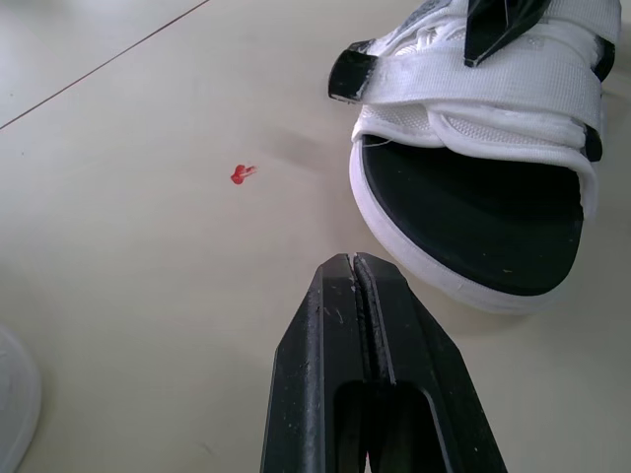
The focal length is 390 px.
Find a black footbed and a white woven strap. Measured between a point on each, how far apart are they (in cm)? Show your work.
Black footbed: at (500, 222), depth ≈ 14.5 cm
White woven strap: at (526, 81), depth ≈ 13.4 cm
Difference across the image ≈ 4.9 cm
Depth difference = 14.5 - 13.4 = 1.1 cm
Distance = √(difference across the image² + depth difference²) = √(4.9² + 1.1²) = 5.0 cm
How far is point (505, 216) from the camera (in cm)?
14.7
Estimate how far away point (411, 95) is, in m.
0.146
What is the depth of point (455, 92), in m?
0.138
